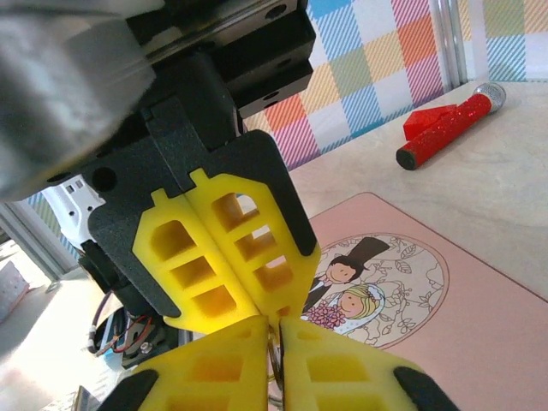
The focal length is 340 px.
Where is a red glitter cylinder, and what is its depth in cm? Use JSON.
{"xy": [437, 137], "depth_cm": 51.9}
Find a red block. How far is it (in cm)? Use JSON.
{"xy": [421, 119], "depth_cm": 58.9}
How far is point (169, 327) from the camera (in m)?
0.425
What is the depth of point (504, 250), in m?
0.325
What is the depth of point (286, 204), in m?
0.089
